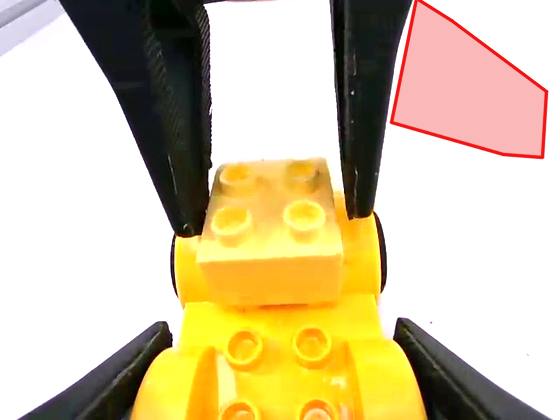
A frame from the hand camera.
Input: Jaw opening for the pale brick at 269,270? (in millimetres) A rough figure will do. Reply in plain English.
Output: roughly 32 millimetres
